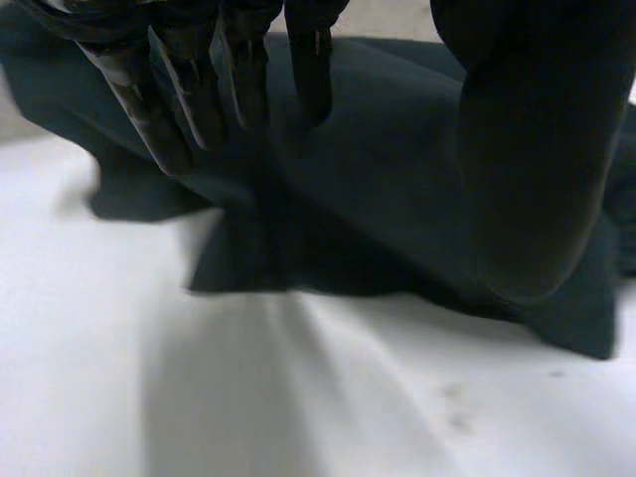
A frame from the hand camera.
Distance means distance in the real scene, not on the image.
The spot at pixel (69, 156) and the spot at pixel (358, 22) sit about 549 millimeters from each other.
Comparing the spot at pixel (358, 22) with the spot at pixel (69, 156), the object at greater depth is the spot at pixel (358, 22).
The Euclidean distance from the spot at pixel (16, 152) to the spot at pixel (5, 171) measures 71 millimeters.
